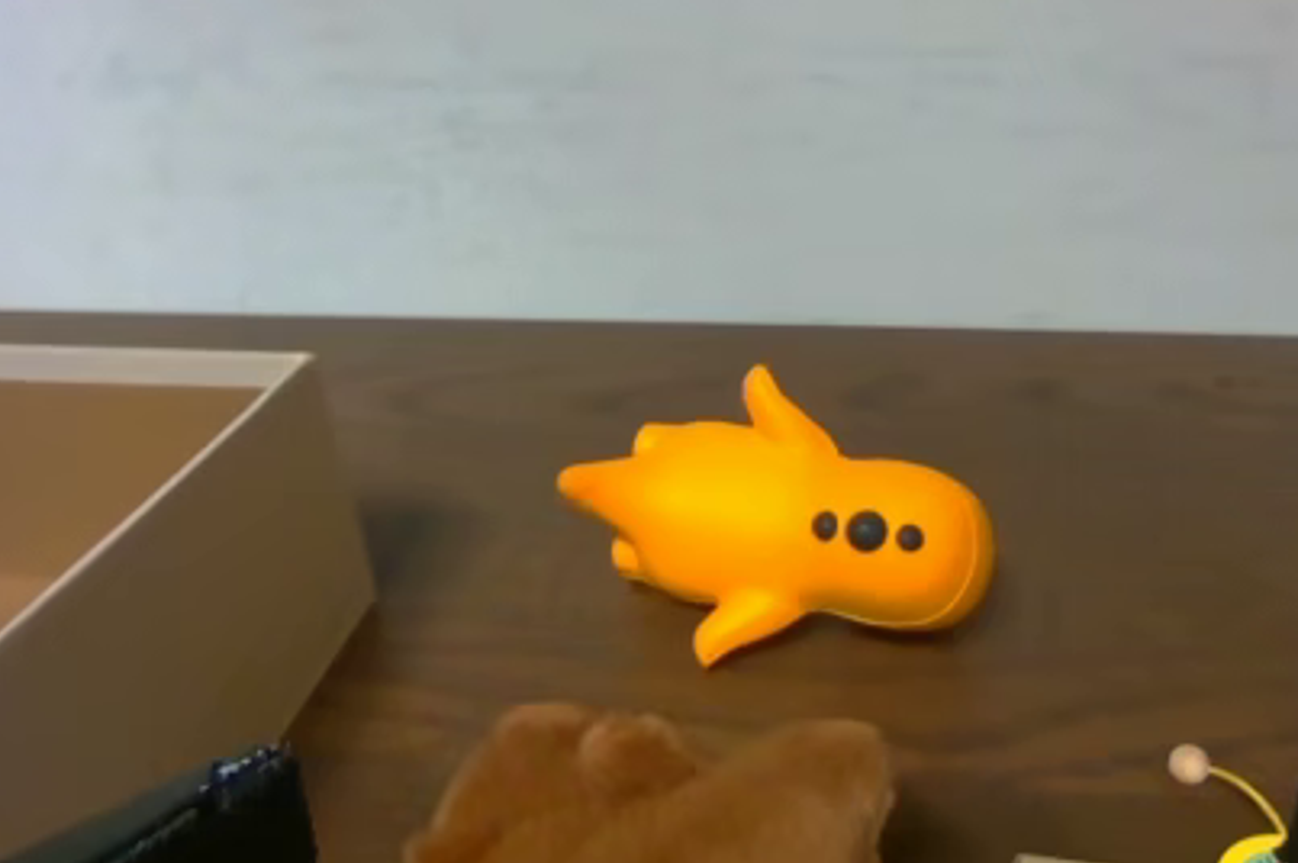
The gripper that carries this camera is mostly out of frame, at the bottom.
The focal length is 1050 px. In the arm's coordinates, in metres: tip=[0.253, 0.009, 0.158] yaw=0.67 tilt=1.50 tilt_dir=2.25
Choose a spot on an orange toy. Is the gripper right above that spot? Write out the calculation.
Orange toy: pixel (800, 526)
Spot straight below the gripper: below the image
Error right in the image: about -0.005 m
Error up in the image: about 0.224 m
Image right, in the arm's axes = (cos(yaw), sin(yaw)) = (cos(0.67), sin(0.67)) = (0.784, 0.621)
Image up, in the arm's axes = (-sin(yaw), cos(yaw)) = (-0.621, 0.784)
Move = error right * image right + error up * image up = -0.005 * (0.784, 0.621) + 0.224 * (-0.621, 0.784) = (-0.143, 0.173) m
Goal = tip + move = (0.253, 0.009) + (-0.143, 0.173) = (0.110, 0.182) m
Distance to move = sqrt((-0.143)^2 + 0.173^2) = 0.224 m
Lined up (within 0.02 m)? 0.224 >= 0.02, so no
